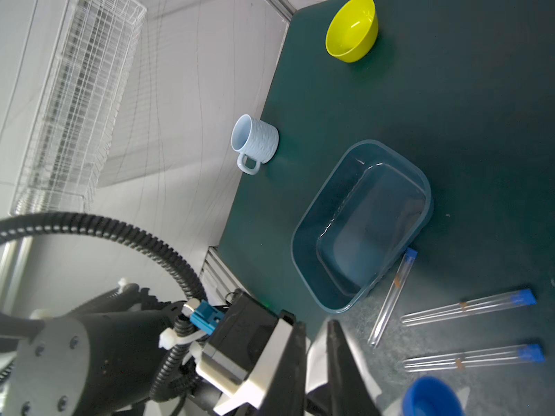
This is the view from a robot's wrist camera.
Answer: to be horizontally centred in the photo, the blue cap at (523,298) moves left.
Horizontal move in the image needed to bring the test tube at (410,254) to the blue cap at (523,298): right.
